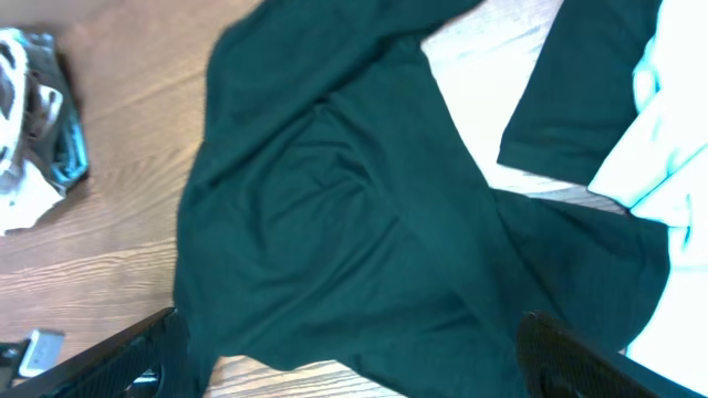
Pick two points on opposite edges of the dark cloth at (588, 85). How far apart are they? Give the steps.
True size ~ 8.5 cm
Opposite edges: (537, 63), (634, 106)
Apparent size = sqrt((634 - 537)**2 + (106 - 63)**2) = 106 px
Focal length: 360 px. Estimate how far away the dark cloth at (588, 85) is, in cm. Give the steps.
Distance = focal length * true size / apparent size = 360 * 8.5 / 106 = 28.9 cm
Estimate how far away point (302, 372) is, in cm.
41.9
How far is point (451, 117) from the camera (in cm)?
35.4
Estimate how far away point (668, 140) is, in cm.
27.0
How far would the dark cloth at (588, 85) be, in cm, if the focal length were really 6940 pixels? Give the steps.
Distance = focal length * true size / apparent size = 6940 * 8.5 / 106 = 556.5 cm
